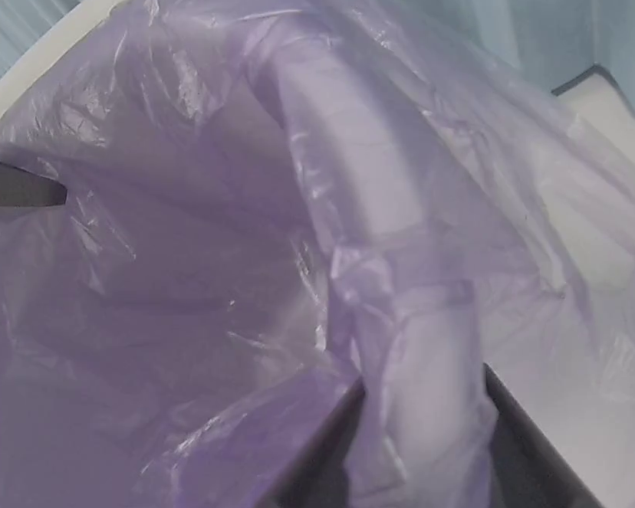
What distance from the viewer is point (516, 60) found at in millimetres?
440

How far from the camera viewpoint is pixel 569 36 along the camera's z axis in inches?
15.80

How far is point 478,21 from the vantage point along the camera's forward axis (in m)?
0.469

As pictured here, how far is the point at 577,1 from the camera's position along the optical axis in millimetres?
359

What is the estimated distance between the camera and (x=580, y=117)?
481mm
